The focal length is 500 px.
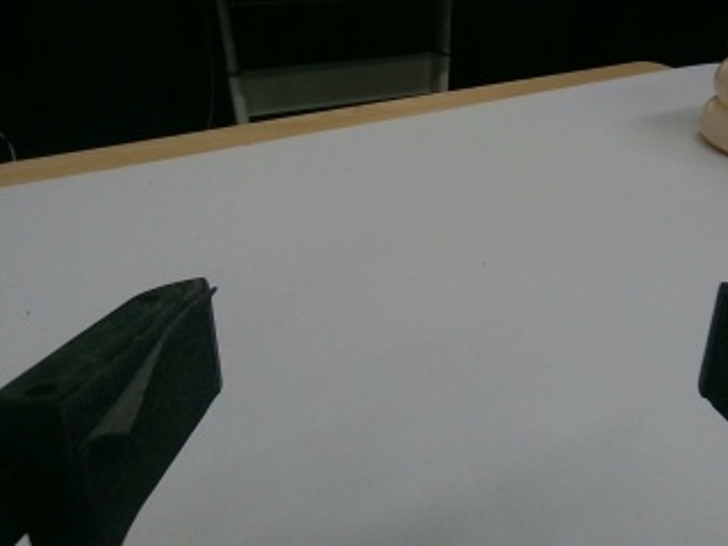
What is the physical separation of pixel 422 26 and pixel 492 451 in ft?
5.921

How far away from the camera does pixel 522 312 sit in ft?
0.792

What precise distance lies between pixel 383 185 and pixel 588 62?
1303 mm

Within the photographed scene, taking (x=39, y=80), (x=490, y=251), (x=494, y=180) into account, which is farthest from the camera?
(x=39, y=80)

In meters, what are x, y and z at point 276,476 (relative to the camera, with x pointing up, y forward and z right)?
(-0.073, 0.180, -0.031)

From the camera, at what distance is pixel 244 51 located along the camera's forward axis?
1582mm

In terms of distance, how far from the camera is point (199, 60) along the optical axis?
64.54 inches

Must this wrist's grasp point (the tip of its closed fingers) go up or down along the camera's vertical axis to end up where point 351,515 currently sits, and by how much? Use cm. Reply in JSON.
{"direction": "down", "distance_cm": 7.4}

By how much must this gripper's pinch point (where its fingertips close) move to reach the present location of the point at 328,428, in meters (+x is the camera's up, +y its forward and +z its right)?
(-0.053, 0.083, -0.034)

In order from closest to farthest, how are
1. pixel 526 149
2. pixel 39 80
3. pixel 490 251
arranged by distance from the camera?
1. pixel 490 251
2. pixel 526 149
3. pixel 39 80

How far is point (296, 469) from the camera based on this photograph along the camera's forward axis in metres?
0.182

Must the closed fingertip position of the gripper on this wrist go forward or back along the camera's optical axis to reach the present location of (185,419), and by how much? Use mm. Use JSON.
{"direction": "back", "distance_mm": 31}

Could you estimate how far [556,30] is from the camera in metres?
1.459

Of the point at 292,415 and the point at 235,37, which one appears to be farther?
the point at 235,37

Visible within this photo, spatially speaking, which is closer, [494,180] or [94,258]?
[94,258]

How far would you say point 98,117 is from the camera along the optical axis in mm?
1545

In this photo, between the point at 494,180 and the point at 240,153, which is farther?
the point at 240,153

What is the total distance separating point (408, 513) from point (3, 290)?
23.8 centimetres

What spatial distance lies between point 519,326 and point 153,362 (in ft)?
0.634

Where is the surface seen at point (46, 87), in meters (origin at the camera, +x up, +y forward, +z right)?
(0.546, 1.537, -0.929)

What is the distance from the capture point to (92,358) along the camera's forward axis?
0.217 ft

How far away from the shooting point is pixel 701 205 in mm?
316

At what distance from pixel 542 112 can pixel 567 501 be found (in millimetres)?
388

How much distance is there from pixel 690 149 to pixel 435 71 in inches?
61.13

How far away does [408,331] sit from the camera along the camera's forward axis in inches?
9.28

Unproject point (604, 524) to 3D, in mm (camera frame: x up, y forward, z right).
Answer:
(-85, 159, 81)

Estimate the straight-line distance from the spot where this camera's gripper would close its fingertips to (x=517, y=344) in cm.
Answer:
12.7
